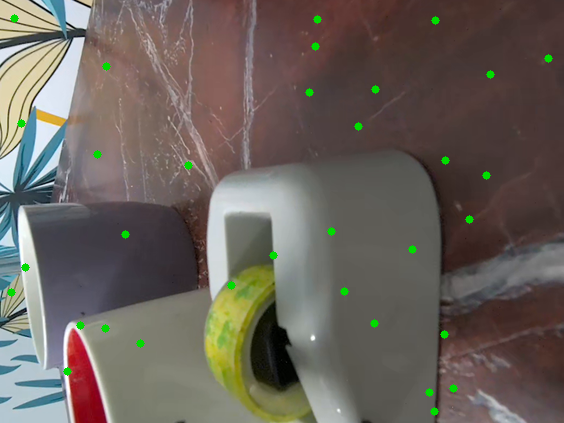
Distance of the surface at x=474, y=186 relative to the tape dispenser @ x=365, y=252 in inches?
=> 1.5 in.
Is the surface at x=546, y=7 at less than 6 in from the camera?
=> Yes.
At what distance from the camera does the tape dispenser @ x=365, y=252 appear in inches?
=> 3.6 in.
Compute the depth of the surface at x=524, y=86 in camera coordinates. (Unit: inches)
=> 3.7 in.
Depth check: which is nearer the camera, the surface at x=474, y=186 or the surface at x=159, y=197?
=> The surface at x=474, y=186.
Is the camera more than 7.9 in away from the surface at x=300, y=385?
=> No.
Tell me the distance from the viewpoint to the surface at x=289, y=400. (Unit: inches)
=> 3.8 in.
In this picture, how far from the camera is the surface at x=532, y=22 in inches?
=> 3.6 in.
